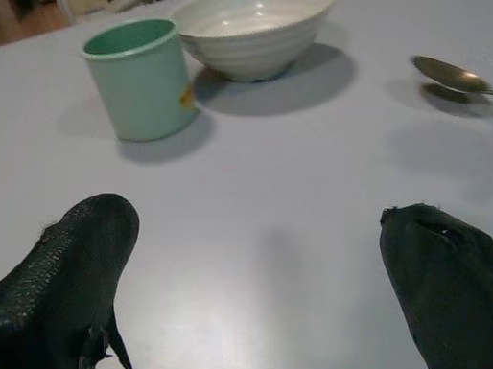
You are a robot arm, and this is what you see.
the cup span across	0.070 m
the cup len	0.103 m
